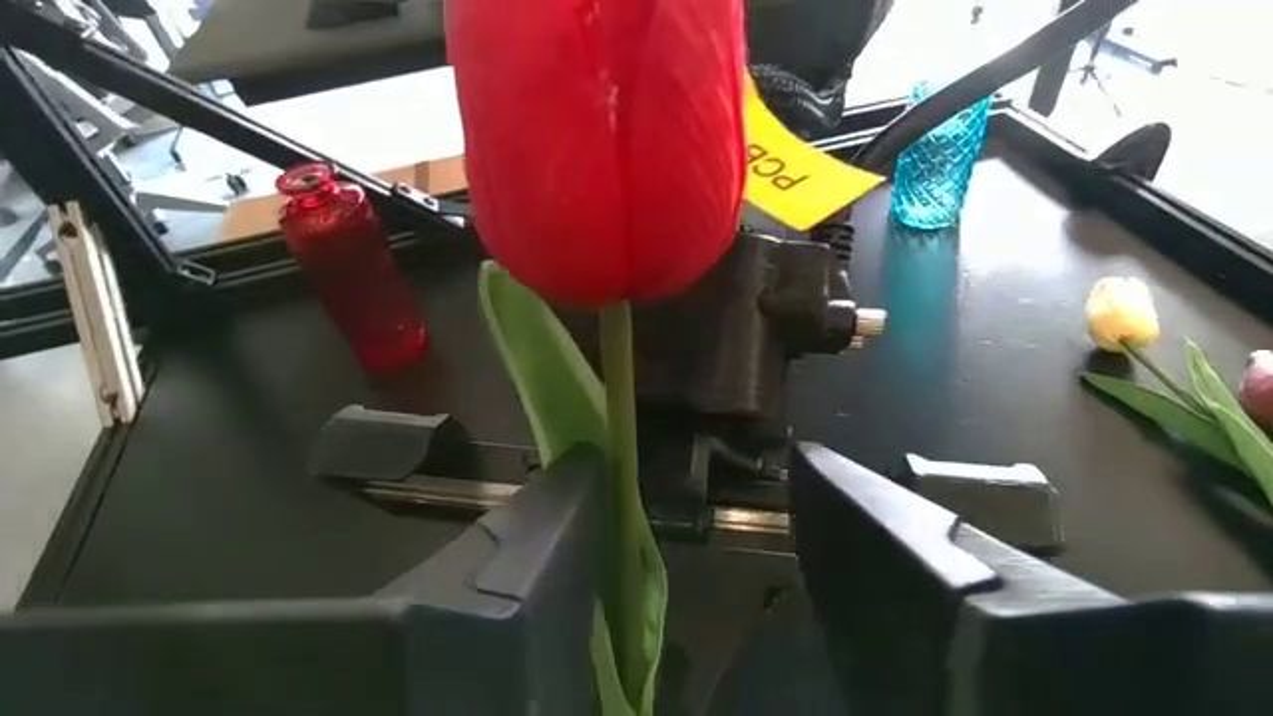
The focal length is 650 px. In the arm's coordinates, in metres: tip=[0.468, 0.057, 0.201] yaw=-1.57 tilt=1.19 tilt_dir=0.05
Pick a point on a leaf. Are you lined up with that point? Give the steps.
Leaf: pixel (567, 430)
Going straight down, the gripper lands at: (711, 466)
Gap right in the image ≈ -0.022 m
Gap up in the image ≈ -0.001 m
Image right, in the arm's axes = (cos(yaw), sin(yaw)) = (cos(-1.57), sin(-1.57)) = (0.001, -1.000)
Image up, in the arm's axes = (-sin(yaw), cos(yaw)) = (1.000, 0.001)
Move = gap right * image right + gap up * image up = -0.022 * (0.001, -1.000) + (-0.001) * (1.000, 0.001) = (-0.001, 0.022) m
Target = tip + move = (0.468, 0.057) + (-0.001, 0.022) = (0.467, 0.079) m
Distance to move = sqrt((-0.001)^2 + 0.022^2) = 0.022 m
Lined up (within 0.02 m)? 0.022 >= 0.02, so no
